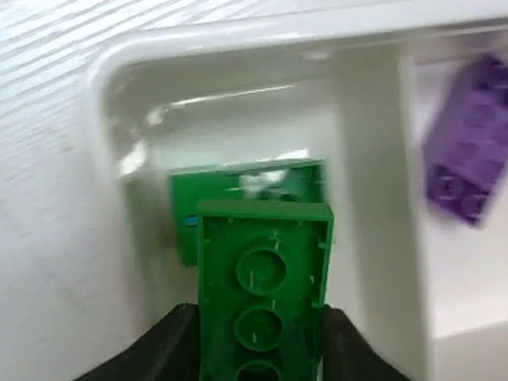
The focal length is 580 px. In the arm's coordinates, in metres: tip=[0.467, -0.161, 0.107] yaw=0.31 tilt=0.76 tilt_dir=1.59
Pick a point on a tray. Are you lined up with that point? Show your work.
Tray: pixel (262, 37)
Where the gripper would land, going straight down: (259, 320)
Offset right in the image ≈ 0.000 m
Offset up in the image ≈ 0.069 m
Image right, in the arm's axes = (cos(yaw), sin(yaw)) = (cos(0.31), sin(0.31)) = (0.952, 0.305)
Image up, in the arm's axes = (-sin(yaw), cos(yaw)) = (-0.305, 0.952)
Move = offset right · image right + offset up · image up = 0.000 · (0.952, 0.305) + 0.069 · (-0.305, 0.952) = (-0.021, 0.066) m
Target = tip + move = (0.467, -0.161) + (-0.021, 0.066) = (0.446, -0.095) m
Distance to move = √((-0.021)² + 0.066²) = 0.069 m
Lined up (within 0.02 m)? 0.069 ≥ 0.02, so no
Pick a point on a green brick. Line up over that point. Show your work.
Green brick: pixel (259, 265)
Where the gripper would land, going straight down: (259, 320)
Offset right in the image ≈ 0.000 m
Offset up in the image ≈ 0.016 m
Image right, in the arm's axes = (cos(yaw), sin(yaw)) = (cos(0.31), sin(0.31)) = (0.952, 0.305)
Image up, in the arm's axes = (-sin(yaw), cos(yaw)) = (-0.305, 0.952)
Move = offset right · image right + offset up · image up = 0.000 · (0.952, 0.305) + 0.016 · (-0.305, 0.952) = (-0.005, 0.015) m
Target = tip + move = (0.467, -0.161) + (-0.005, 0.015) = (0.462, -0.146) m
Distance to move = √((-0.005)² + 0.015²) = 0.016 m
Lined up to begin with (within 0.02 m)? 0.016 < 0.02, so yes
